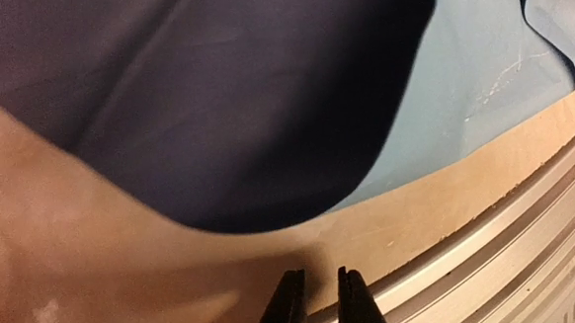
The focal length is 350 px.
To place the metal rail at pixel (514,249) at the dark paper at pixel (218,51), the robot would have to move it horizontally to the left in the image.
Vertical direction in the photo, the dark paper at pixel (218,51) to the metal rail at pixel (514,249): down.
